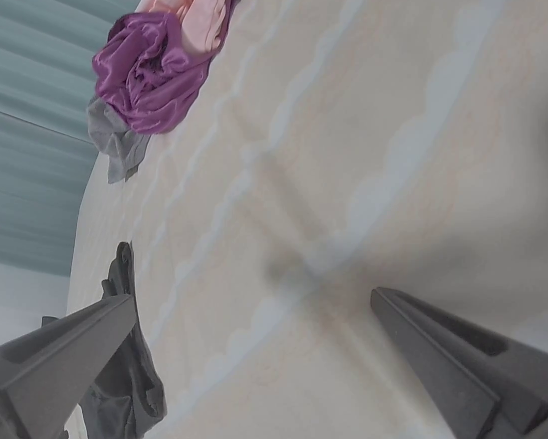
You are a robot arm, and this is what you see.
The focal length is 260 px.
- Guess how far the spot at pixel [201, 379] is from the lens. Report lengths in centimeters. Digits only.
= 15.8
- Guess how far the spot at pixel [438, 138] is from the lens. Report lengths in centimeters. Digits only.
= 8.3
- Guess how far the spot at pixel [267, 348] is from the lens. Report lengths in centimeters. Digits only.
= 12.5
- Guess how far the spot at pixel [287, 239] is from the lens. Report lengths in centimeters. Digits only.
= 12.9
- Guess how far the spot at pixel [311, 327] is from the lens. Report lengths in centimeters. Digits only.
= 11.0
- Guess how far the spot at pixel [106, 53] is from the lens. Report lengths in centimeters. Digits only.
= 23.9
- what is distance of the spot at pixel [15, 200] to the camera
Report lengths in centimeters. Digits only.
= 140.7
